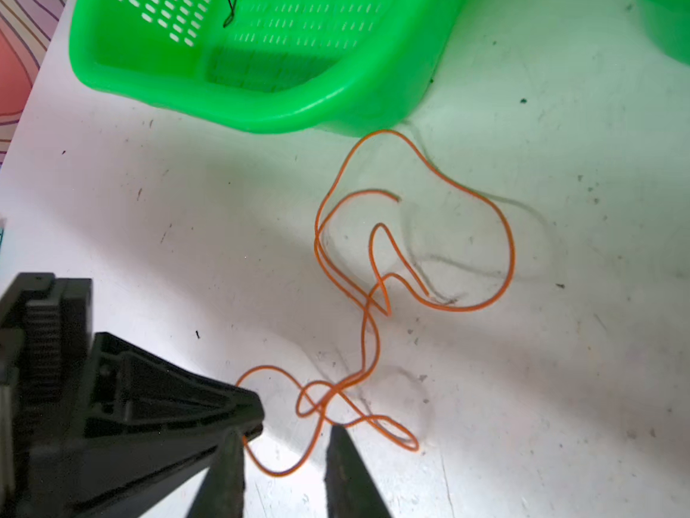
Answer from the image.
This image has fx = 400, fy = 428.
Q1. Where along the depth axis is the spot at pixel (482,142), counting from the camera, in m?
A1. 0.211 meters

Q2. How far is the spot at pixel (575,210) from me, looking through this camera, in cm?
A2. 19.0 centimeters

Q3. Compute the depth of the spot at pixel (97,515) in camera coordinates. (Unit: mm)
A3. 132 millimeters

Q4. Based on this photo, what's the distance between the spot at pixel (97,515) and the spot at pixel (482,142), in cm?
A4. 21.9 centimeters

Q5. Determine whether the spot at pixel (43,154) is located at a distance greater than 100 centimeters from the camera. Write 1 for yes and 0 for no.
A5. 0

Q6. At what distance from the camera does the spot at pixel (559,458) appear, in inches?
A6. 7.1 inches

